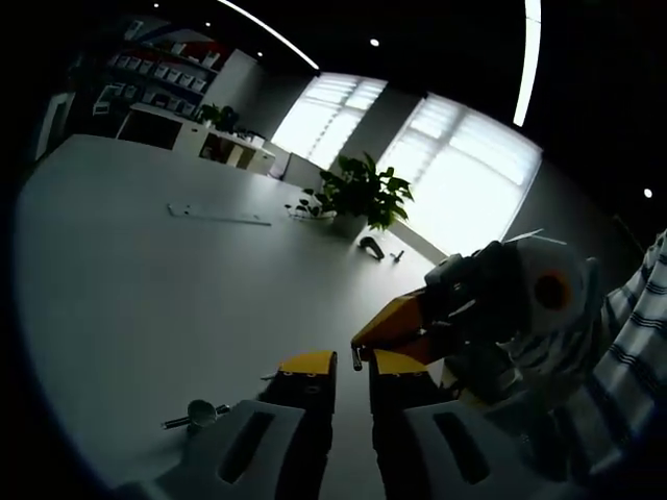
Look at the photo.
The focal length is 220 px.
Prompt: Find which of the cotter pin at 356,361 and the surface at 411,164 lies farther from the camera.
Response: The surface at 411,164.

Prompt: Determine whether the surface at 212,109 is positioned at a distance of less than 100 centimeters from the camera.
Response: No.

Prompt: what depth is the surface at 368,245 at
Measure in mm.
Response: 947 millimeters.

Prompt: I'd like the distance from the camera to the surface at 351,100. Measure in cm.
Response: 296.7 centimeters.

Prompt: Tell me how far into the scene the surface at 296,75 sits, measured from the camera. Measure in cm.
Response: 353.9 centimeters.

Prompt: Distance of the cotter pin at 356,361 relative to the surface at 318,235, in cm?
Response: 64.6 centimeters.

